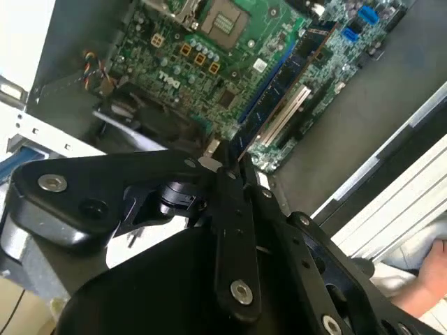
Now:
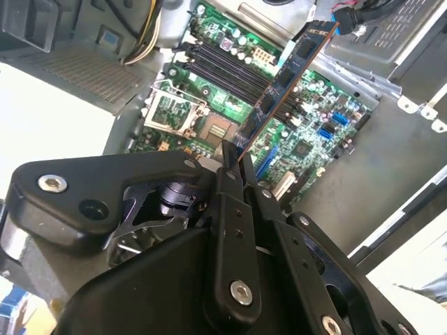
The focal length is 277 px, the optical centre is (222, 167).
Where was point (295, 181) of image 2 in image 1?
[310, 95]
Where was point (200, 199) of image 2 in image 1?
moved
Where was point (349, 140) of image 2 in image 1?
[377, 44]
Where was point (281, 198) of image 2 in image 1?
[291, 119]
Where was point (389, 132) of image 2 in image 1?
[432, 21]
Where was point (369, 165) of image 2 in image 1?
[405, 62]
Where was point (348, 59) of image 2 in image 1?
out of view
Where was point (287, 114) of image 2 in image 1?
[307, 2]
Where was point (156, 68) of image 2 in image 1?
out of view
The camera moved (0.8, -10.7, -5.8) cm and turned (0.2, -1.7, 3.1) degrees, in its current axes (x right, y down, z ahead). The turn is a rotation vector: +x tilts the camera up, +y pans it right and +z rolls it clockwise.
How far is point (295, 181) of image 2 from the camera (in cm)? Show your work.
In image 1: (310, 95)
Lens distortion: small
With the camera's turn undone = (310, 95) rotated by (-0.2, 1.7, -3.1) degrees = (315, 90)
Parallax in y = 90 - 181 = -91 px
Pixels from centre = 90 - 167 = -77 px
Depth = (focal length * move down - pixels from centre * move ahead) / parallax = (277 * (-10.7) - (-77) * (-5.8)) / (-91) = (-2963.9 - 446.6) / (-91) = -3410.5 / (-91) = 37.5 cm
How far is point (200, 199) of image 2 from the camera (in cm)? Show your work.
In image 1: it moved, so can't triangulate
Estimated depth ≈ 11.4 cm
